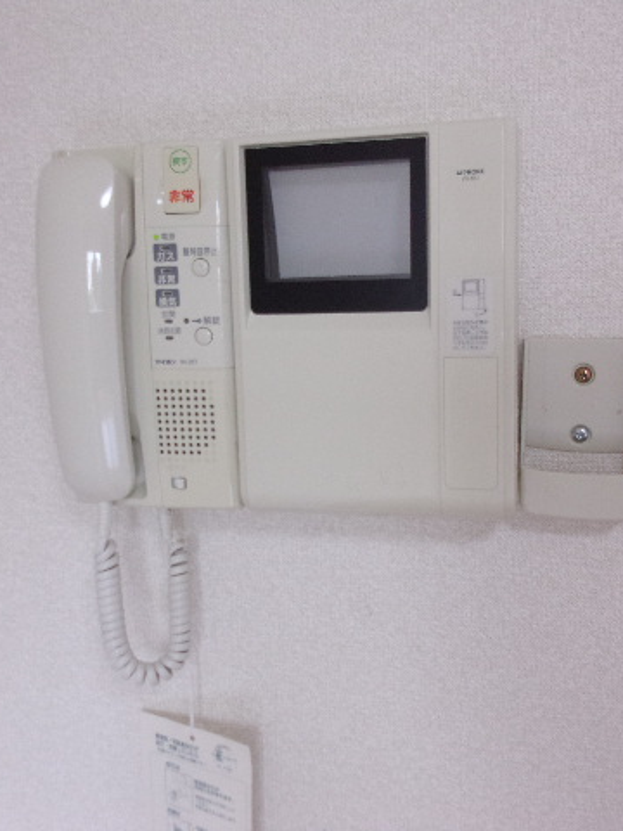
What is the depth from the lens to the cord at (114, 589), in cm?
53.3
